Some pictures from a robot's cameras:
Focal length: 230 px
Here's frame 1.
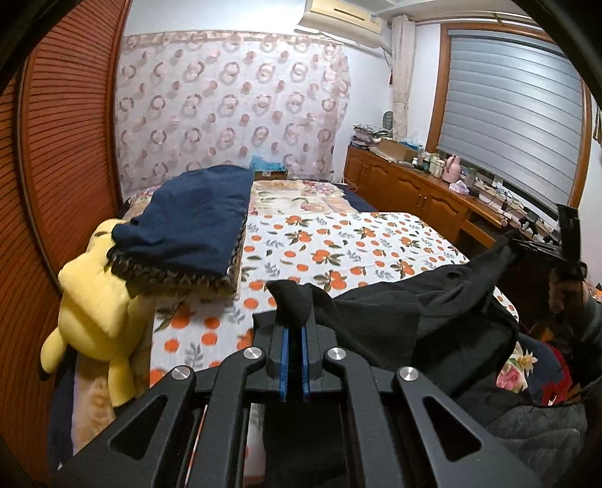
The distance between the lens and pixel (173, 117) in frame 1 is 5.5 feet.
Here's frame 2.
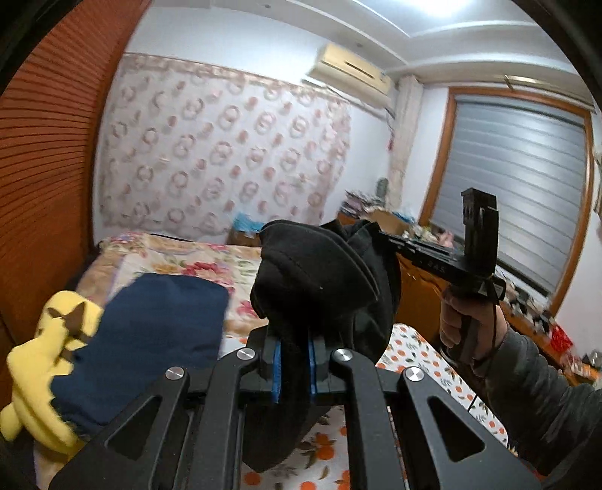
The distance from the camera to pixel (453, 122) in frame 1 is 4.9 feet.
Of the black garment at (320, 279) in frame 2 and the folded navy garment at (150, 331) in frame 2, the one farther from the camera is the folded navy garment.
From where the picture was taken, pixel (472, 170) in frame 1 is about 4.4 feet away.
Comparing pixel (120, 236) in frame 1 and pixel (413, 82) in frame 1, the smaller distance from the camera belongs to pixel (120, 236) in frame 1.
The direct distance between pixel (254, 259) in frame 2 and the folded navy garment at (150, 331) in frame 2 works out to 3.6 feet.
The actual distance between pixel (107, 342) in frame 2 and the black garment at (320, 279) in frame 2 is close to 0.8 feet.
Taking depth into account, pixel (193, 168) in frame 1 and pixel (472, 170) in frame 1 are 7.9 feet apart.
